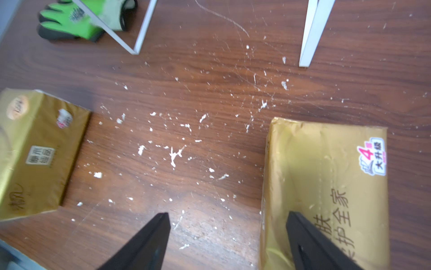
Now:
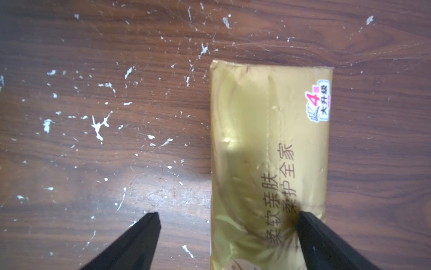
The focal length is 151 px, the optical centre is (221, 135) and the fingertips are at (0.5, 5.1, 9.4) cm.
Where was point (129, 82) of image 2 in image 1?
[202, 125]
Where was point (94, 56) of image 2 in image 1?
[182, 105]
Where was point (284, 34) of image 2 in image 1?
[338, 96]
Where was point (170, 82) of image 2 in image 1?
[233, 128]
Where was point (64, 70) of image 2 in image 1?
[161, 113]
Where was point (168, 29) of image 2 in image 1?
[237, 89]
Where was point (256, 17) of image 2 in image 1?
[311, 82]
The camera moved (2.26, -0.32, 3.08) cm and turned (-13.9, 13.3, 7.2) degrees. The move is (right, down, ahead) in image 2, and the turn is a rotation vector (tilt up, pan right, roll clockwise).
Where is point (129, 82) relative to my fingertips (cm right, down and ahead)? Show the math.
In image 1: (202, 125)
Lens distortion: small
Corrected for the turn = (202, 125) rotated by (13.9, -13.3, -7.2) degrees = (159, 90)
Parallax in x = 159 - 129 = 30 px
Pixels from centre = 159 - 221 = -62 px
Depth = (focal length · move right - pixels from centre · move ahead) / parallax = (151 · 2.26 - (-62) · 3.08) / 30 = (341.26 - (-190.96)) / 30 = 532.22 / 30 = 17.7 cm
Right of the camera ≈ -10.9 cm
Down from the camera ≈ -5.9 cm
From the fingertips = (right, down, depth) - fingertips = (-10.9, -5.9, 17.7) - (0.5, 5.1, 9.4) = (-11.4, -11.0, 8.3) cm
Between the fingers? no
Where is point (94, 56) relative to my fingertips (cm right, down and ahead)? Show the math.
In image 1: (182, 105)
Lens distortion: small
Corrected for the turn = (182, 105) rotated by (13.9, -13.3, -7.2) degrees = (129, 67)
Parallax in x = 129 - 94 = 35 px
Pixels from centre = 129 - 221 = -92 px
Depth = (focal length · move right - pixels from centre · move ahead) / parallax = (151 · 2.26 - (-92) · 3.08) / 35 = (341.26 - (-283.36)) / 35 = 624.62 / 35 = 17.8 cm
Right of the camera ≈ -15.1 cm
Down from the camera ≈ -8.7 cm
From the fingertips = (right, down, depth) - fingertips = (-15.1, -8.7, 17.8) - (0.5, 5.1, 9.4) = (-15.6, -13.8, 8.4) cm
Between the fingers? no
